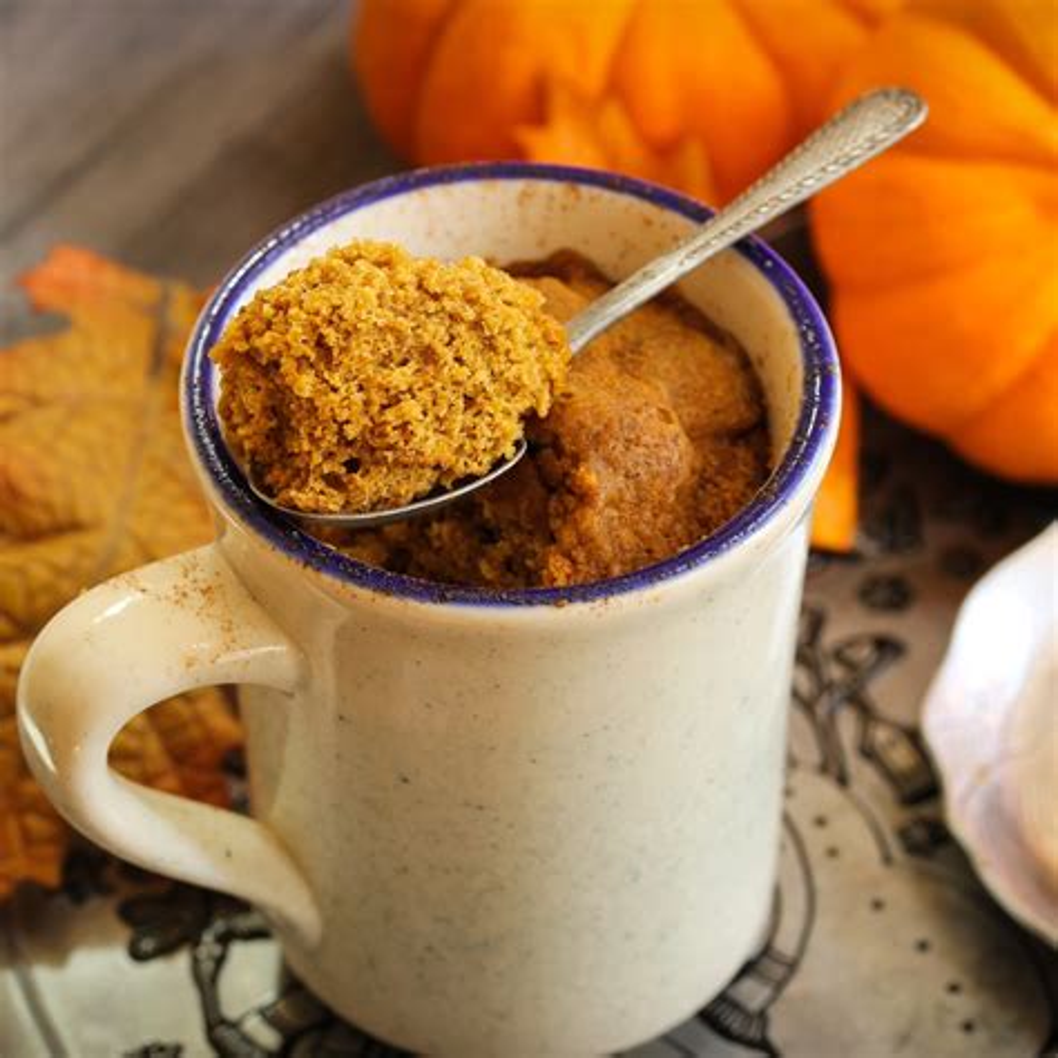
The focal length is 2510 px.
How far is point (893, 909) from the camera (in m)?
0.43
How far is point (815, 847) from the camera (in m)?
0.44
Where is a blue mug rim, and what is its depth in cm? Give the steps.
Location: (460, 594)
Edges: (184, 398), (835, 393)
Size in the image = sqrt((835 - 184)^2 + (398 - 393)^2) = 651 px
Real size: about 8.7 cm
Distance = focal length * real size / size in the image = 2510 * 8.7 / 651 = 33.5 cm
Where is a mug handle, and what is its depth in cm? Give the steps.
Location: (139, 675)
Edges: (112, 581), (304, 943)
Size in the image = sqrt((304 - 112)^2 + (943 - 581)^2) = 410 px
Real size: about 5.4 cm
Distance = focal length * real size / size in the image = 2510 * 5.4 / 410 = 33.1 cm
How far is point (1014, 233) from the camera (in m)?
0.48
